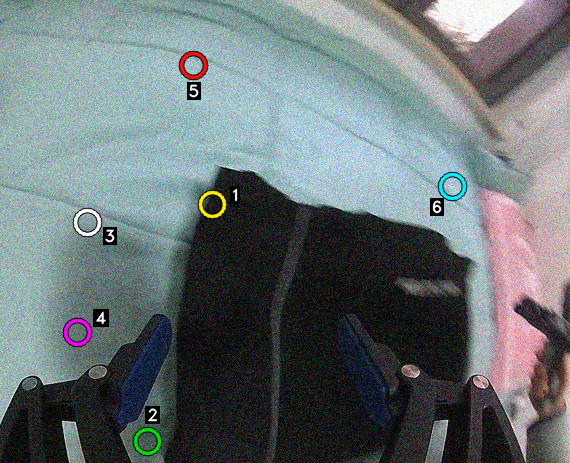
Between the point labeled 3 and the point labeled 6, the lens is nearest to the point labeled 3.
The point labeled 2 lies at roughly seven inches from the camera.
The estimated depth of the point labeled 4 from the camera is seven inches.
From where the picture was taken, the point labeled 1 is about eleven inches away.
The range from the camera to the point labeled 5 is fifteen inches.
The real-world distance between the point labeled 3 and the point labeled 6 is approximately thirty-six inches.
